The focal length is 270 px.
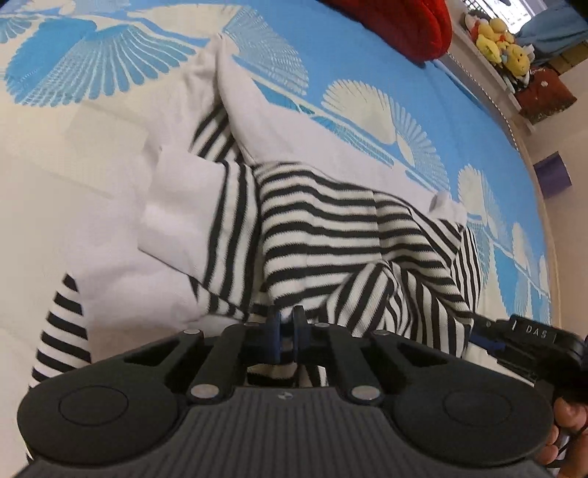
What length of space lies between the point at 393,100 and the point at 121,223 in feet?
1.509

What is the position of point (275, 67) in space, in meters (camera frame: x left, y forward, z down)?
(0.018, 0.299, -0.230)

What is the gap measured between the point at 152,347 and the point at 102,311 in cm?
11.8

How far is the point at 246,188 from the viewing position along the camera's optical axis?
0.658 ft

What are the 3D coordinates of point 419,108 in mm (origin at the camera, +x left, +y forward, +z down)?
(-260, 456, -277)

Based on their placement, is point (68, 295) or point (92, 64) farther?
point (92, 64)

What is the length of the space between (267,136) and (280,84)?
0.129 meters

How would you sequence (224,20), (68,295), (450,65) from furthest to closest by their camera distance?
1. (450,65)
2. (224,20)
3. (68,295)

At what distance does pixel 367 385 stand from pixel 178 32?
38.2 cm

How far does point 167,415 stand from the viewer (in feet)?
0.159

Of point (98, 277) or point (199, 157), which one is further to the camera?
point (199, 157)

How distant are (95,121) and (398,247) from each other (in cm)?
29.8

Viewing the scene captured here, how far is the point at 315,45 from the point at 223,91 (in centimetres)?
26.6

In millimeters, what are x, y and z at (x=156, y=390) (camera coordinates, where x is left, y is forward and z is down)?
(33, 56, 36)

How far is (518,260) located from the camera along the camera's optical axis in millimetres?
517

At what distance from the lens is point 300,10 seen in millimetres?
386

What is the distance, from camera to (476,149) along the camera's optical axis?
21.57 inches

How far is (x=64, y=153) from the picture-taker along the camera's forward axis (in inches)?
6.45

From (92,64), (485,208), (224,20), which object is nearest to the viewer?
(92,64)

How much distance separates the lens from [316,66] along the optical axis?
33.9 centimetres

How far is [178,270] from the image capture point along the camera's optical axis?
0.185 m

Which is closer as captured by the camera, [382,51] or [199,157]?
[199,157]

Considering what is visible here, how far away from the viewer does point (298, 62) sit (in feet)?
1.061
